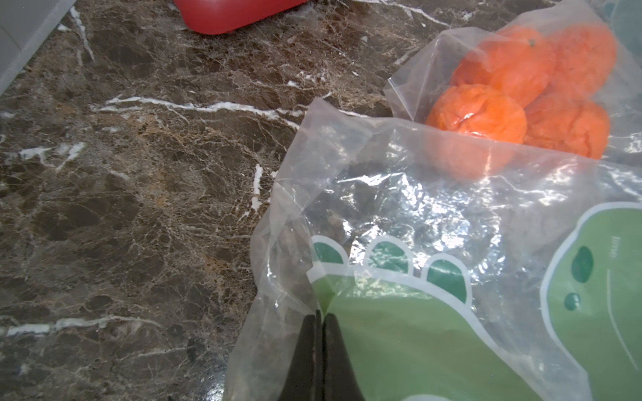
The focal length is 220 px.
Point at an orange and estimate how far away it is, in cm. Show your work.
Position in the image: (569, 126)
Edge pixels: (561, 151), (572, 99)
Apparent size = sqrt((572 - 561)**2 + (151 - 99)**2) = 53 px
True size ~ 4.1 cm
Distance = focal length * true size / apparent size = 220 * 4.1 / 53 = 17.0 cm
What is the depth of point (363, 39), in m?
0.257
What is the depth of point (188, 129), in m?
0.201
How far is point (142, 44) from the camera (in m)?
0.220
